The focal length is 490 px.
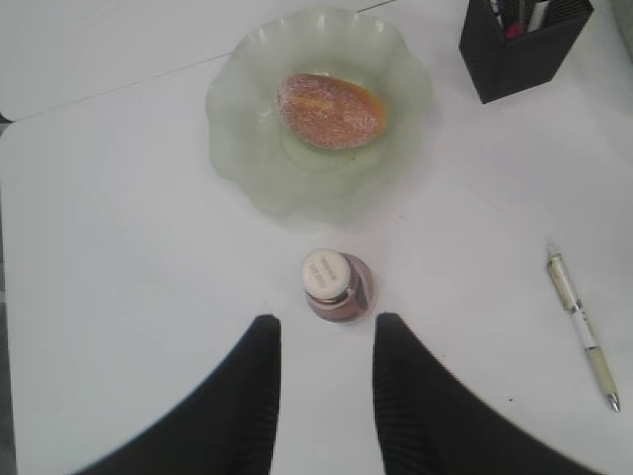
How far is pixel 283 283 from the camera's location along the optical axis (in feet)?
1.583

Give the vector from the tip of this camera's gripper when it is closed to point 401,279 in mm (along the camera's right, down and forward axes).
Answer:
(78, 24, 345)

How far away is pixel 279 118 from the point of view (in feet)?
1.711

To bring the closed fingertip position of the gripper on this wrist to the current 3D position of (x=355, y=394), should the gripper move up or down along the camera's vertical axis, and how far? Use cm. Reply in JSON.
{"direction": "down", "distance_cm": 12.7}

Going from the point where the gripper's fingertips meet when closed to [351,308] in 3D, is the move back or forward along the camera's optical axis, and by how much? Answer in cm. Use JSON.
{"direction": "forward", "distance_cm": 24.2}

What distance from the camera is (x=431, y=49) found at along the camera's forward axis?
1.702 feet

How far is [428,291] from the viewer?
45.9 cm

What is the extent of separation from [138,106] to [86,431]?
346 millimetres

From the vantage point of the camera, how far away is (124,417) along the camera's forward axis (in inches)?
18.76

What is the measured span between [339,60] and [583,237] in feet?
0.962

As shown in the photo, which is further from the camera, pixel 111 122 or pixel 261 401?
pixel 111 122

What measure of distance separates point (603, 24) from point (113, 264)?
56.1 centimetres

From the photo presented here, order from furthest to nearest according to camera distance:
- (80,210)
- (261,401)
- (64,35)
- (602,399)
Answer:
(64,35) → (80,210) → (602,399) → (261,401)

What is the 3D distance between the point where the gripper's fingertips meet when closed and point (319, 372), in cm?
35.4

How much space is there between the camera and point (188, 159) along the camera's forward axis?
0.532 m

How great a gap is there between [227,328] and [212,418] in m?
0.419

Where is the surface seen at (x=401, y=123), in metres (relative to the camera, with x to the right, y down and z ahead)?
(0.082, -0.095, 0.474)

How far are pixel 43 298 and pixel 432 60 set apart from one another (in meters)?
0.482

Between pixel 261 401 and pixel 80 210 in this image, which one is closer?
pixel 261 401

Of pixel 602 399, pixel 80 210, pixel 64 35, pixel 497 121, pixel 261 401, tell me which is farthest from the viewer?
pixel 64 35

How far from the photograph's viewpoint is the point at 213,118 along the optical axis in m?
0.480

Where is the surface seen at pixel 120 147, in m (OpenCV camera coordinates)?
(-0.221, -0.082, 0.550)

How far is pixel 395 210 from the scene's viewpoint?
1.585ft

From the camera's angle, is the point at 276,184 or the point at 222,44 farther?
the point at 222,44

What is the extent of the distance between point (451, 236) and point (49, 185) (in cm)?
44.1

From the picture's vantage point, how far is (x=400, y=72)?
1.560 feet

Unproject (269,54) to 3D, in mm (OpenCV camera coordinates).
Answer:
(-49, -171, 502)
